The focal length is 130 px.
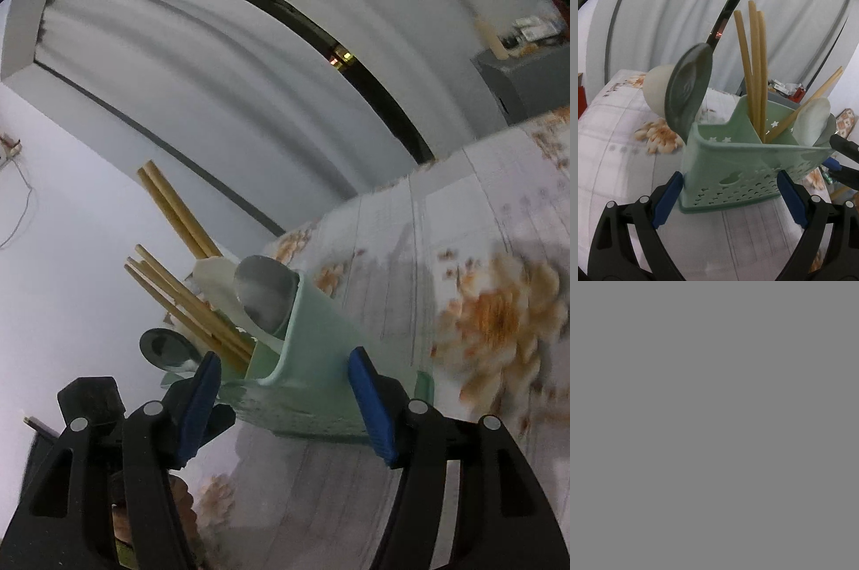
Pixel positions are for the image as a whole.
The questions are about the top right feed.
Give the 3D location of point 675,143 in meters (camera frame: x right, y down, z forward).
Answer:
(-0.079, 0.005, 0.234)

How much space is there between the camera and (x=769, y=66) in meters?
1.098

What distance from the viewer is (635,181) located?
0.524 ft

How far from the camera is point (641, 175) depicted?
0.171 meters

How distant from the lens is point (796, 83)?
1.259 meters

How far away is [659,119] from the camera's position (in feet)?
0.862

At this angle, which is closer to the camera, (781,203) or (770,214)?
(770,214)

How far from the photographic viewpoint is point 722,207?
0.560 feet

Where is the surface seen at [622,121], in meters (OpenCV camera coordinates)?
(-0.202, -0.037, 0.221)

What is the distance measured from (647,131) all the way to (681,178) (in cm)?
16.4

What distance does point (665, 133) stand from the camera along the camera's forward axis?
24.2 centimetres

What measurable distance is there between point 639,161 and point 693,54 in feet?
0.577

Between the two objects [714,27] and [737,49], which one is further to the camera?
[737,49]

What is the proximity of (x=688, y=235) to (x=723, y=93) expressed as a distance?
42.5 cm

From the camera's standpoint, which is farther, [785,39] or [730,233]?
[785,39]

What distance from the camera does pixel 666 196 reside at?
8.2cm

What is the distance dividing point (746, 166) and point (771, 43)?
51.09 inches
